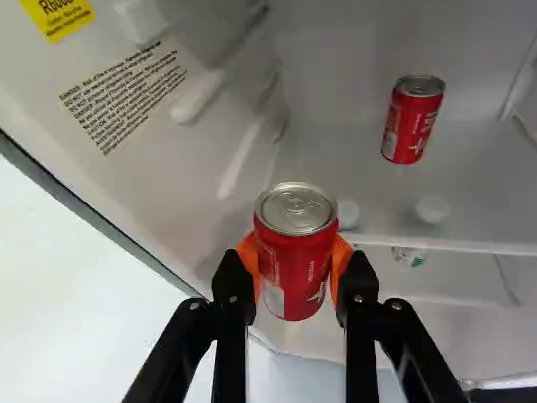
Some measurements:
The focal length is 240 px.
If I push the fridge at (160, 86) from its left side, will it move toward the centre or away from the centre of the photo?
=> Toward the centre.
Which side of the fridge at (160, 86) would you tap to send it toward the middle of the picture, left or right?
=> Left.
